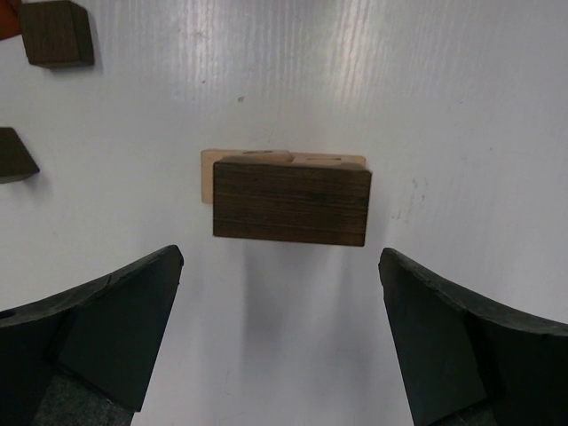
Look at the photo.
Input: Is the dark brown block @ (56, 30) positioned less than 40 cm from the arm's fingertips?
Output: yep
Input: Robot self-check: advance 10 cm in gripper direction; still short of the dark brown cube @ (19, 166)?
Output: nope
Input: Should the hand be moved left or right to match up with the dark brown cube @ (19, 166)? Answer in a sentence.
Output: Pretty sure it's left.
